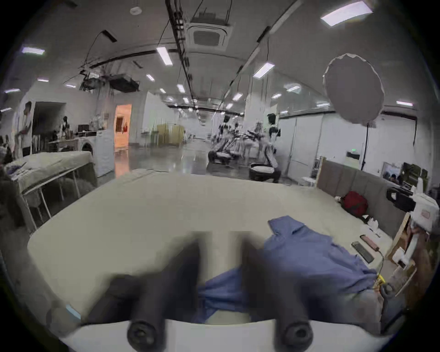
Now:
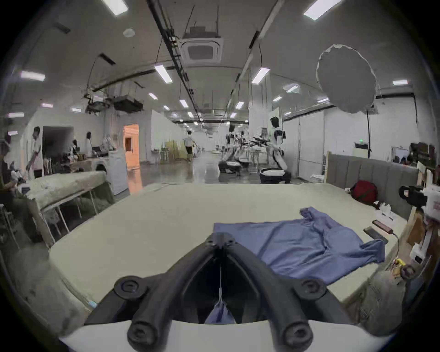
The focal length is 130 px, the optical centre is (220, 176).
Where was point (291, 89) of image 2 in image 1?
[292, 89]
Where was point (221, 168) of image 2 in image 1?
[210, 157]
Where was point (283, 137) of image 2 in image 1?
[278, 135]
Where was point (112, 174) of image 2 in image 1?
[98, 154]
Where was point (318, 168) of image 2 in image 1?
[308, 170]
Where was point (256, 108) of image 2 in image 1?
[254, 102]
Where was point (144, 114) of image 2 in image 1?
[139, 94]
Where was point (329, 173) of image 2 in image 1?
[321, 178]
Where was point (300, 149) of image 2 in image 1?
[293, 149]
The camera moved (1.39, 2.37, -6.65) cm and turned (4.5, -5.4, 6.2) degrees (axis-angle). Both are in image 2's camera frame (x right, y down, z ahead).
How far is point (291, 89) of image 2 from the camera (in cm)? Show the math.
Match in image 1: (292, 89)
Lens distortion: too large to triangulate
Estimated depth: about 591.5 cm
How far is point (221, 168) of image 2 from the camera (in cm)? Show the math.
Match in image 1: (210, 157)
Lens distortion: small
Without the rotation = (210, 157) rotated by (-4.5, 5.4, -6.2) degrees = (221, 168)
Shift in x = 221 - 221 = 0 px, too small to triangulate
Estimated depth: about 410.8 cm
